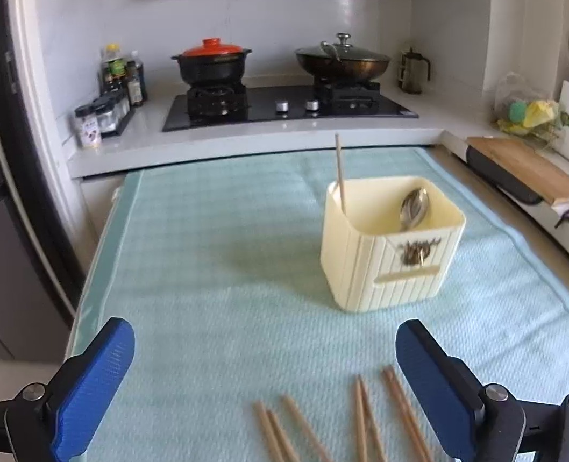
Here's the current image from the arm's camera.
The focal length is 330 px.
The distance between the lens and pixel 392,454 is 26.4 centimetres.
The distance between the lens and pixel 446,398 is 7.5 centimetres.
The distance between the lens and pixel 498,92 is 88.0 centimetres.
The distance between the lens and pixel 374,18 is 115.3 centimetres.
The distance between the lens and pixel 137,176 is 72.6 centimetres.
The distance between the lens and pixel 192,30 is 105.7 centimetres.
